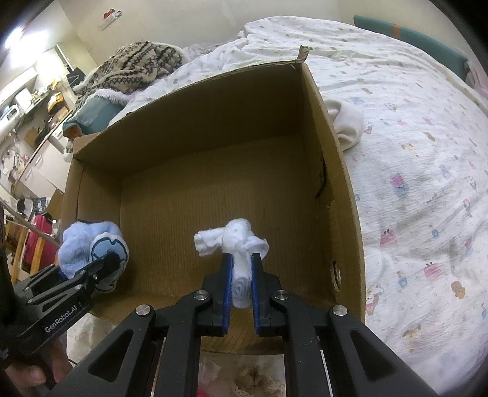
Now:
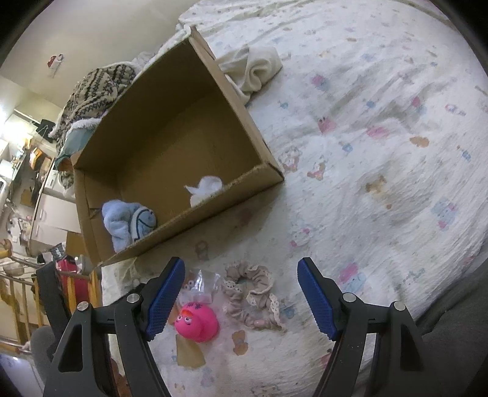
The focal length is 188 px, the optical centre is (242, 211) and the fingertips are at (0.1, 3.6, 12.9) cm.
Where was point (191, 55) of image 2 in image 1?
[288, 83]
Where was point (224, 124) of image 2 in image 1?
[287, 183]
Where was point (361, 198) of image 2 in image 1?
[396, 342]
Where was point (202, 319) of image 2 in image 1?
out of view
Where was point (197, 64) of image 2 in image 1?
[288, 98]
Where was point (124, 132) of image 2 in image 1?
[155, 139]
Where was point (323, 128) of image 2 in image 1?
[384, 241]
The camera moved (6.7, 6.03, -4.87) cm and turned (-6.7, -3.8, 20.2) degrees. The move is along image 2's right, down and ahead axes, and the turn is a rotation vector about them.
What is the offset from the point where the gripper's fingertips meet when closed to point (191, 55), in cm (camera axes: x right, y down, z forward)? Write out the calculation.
Same point in image 1: (288, 83)
Lens distortion: too large to triangulate
Estimated depth ≈ 15.6 cm
Right of the camera ≈ -6.0 cm
Down from the camera ≈ -18.2 cm
From the fingertips = (right, down, depth) - fingertips = (-6.0, -18.2, 15.6) - (0.1, 3.6, 12.9) = (-6.1, -21.8, 2.7) cm
Between the fingers? no
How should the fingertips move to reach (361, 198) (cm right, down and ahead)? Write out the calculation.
Same point in image 1: (396, 342)
Lens distortion: too large to triangulate
Estimated depth ≈ 13.8 cm
Right of the camera ≈ 10.2 cm
Down from the camera ≈ -1.1 cm
From the fingertips = (right, down, depth) - fingertips = (10.2, -1.1, 13.8) - (0.1, 3.6, 12.9) = (10.1, -4.7, 0.9) cm
Between the fingers? no
